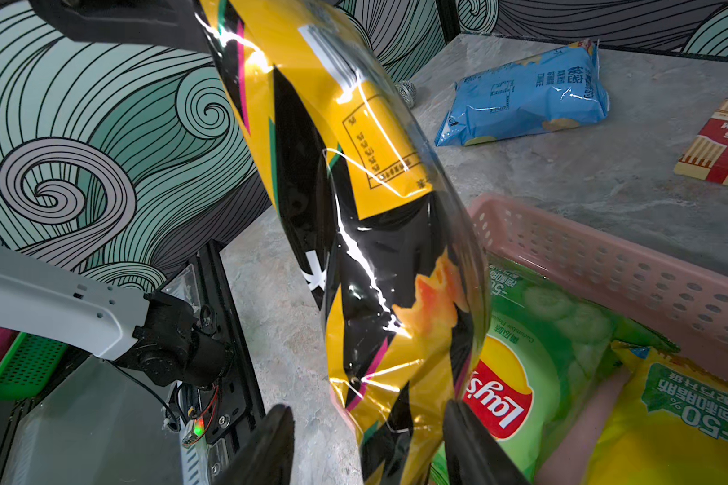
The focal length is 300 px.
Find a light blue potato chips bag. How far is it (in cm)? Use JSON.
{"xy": [541, 93], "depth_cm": 38.2}
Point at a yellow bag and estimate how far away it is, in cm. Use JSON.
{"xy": [688, 456], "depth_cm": 17.4}
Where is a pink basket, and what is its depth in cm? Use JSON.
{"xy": [721, 318], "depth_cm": 22.8}
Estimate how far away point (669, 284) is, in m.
0.242
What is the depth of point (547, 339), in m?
0.237
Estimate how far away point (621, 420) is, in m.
0.207
